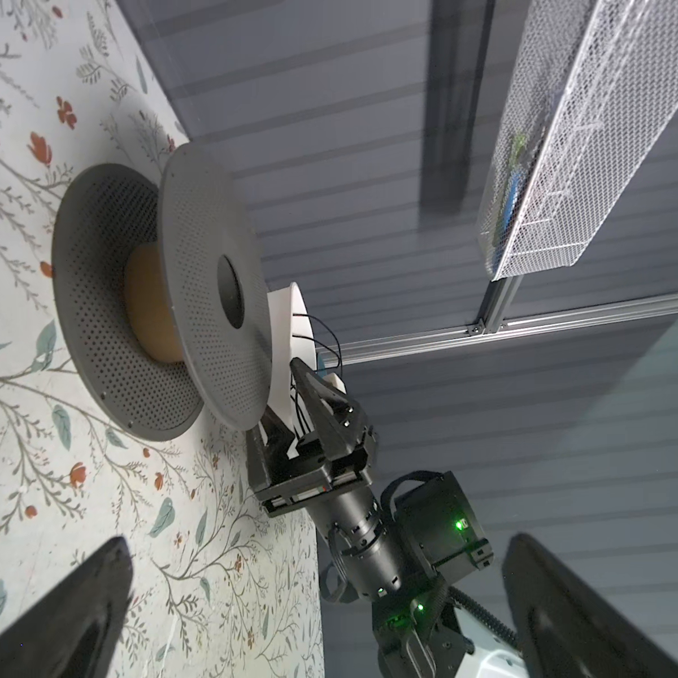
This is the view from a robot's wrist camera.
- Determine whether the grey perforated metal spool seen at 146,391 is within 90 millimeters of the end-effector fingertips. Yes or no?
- No.
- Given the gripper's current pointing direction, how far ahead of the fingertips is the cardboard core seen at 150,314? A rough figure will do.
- 185 millimeters.
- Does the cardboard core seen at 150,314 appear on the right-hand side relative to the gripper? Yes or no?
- No.
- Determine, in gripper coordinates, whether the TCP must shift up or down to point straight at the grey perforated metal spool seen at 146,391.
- Down.
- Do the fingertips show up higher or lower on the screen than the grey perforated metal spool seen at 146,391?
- Lower.
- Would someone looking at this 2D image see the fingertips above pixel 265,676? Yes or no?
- Yes.
